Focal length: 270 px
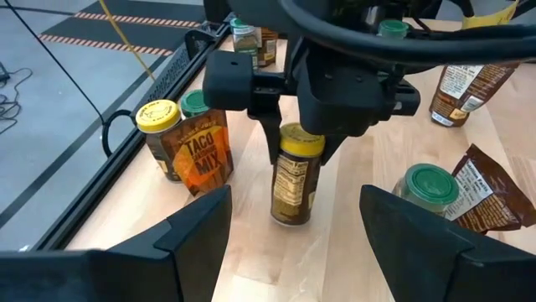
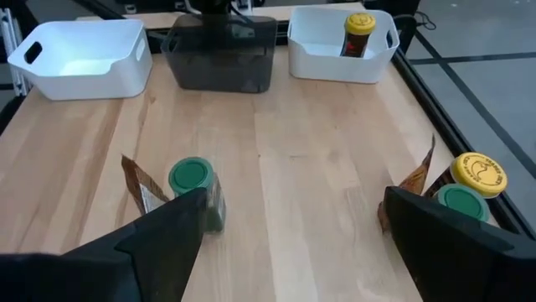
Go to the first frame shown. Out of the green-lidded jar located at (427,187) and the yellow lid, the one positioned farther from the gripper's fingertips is the green-lidded jar.
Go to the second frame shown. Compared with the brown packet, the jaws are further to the left in the image.
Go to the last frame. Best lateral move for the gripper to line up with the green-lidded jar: right.
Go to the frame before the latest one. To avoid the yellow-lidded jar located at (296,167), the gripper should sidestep left.
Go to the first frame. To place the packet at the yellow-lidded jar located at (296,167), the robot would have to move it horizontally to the left in the image.
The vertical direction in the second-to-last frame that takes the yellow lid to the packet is down.
